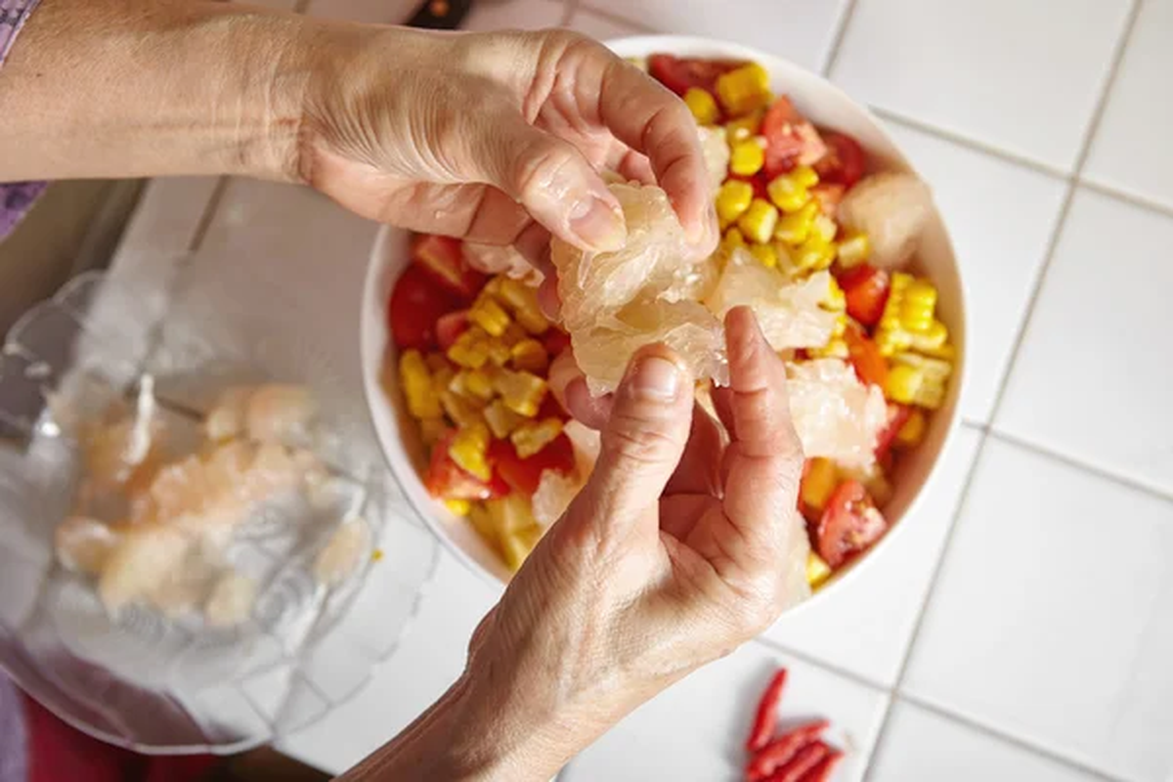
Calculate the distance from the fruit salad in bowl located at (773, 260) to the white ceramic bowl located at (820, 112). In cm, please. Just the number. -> 6.0
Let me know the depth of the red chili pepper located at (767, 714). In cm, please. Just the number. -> 57.6
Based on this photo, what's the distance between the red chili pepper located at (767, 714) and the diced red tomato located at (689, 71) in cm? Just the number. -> 24.2
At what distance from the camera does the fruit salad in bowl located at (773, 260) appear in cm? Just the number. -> 56.7
